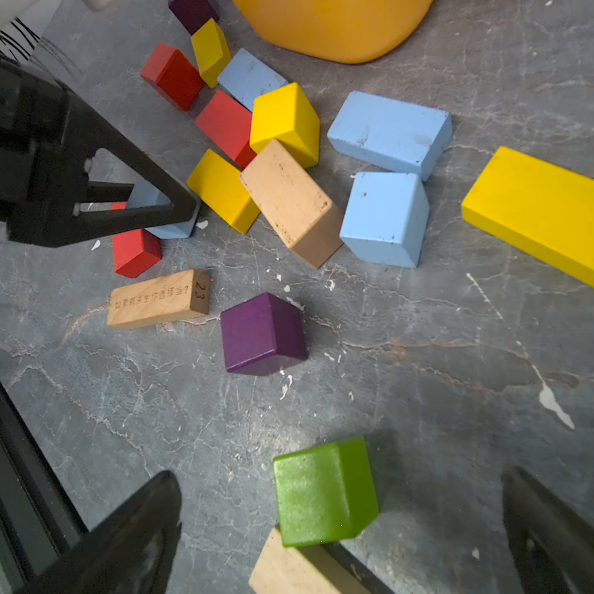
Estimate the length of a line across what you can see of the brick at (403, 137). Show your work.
True size ≈ 6.2 cm
Endpoints: (335, 119), (444, 148)
Apparent size = √((444 - 335)² + (148 - 119)²) = 113 px
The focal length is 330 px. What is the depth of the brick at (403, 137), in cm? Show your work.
Depth = focal length · true size / apparent size = 330 · 6.2 / 113 = 18.1 cm
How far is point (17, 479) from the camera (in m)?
0.238
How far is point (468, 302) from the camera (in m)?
0.147
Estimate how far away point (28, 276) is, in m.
0.309
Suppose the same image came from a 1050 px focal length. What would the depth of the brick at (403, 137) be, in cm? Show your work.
Depth = focal length · true size / apparent size = 1050 · 6.2 / 113 = 57.6 cm
